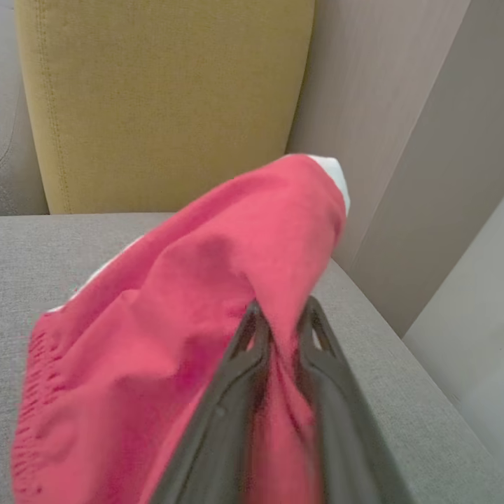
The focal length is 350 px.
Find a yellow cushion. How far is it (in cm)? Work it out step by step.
Pixel: (160, 98)
Opposite edges: (28, 107), (297, 107)
Apparent size = 297 - 28 = 269 px
Physical size ≈ 29.8 cm
Distance from the camera = focal length × physical size / apparent size = 350 × 29.8 / 269 = 38.8 cm
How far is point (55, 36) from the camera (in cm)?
30.4
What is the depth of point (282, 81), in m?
0.405
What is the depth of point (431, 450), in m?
0.219
